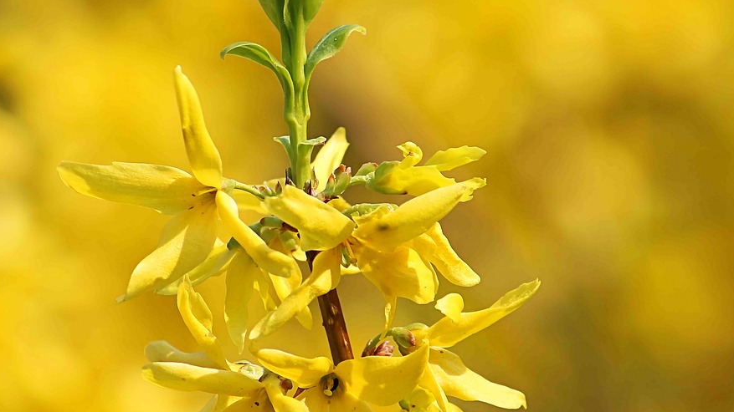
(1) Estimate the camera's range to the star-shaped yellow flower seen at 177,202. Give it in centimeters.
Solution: 14.4 centimeters.
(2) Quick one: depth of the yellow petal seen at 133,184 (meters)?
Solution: 0.141 meters.
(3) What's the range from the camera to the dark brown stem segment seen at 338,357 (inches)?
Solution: 5.6 inches.
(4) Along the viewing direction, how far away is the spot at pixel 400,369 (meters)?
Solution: 0.136 meters.
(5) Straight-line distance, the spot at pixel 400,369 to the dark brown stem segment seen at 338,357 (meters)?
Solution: 0.010 meters.
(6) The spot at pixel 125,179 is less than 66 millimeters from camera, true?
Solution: No.
